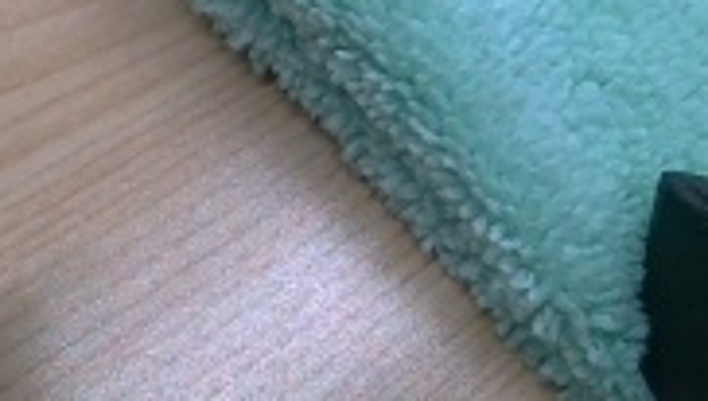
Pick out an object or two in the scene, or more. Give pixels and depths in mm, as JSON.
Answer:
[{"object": "towel", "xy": [671, 1], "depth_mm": 108}]

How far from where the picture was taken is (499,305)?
10.9 cm

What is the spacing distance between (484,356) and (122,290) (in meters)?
0.047

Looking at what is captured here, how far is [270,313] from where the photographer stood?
10.8cm

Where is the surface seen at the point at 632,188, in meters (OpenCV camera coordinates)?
(0.030, -0.001, 0.098)

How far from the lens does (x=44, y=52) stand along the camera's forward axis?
12.4 cm

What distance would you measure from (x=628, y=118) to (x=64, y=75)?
7.7 centimetres

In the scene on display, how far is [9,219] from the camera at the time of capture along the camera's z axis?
0.361 feet

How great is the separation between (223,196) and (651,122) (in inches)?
2.13

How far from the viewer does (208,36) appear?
0.128 meters

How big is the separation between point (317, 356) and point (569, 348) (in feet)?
0.098

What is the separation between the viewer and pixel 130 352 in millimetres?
104

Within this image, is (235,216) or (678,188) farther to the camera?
(235,216)

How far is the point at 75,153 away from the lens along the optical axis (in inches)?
4.57

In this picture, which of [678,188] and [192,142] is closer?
[678,188]

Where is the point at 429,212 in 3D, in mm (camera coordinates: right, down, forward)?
(9, 2, 112)

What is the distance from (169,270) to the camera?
0.359ft
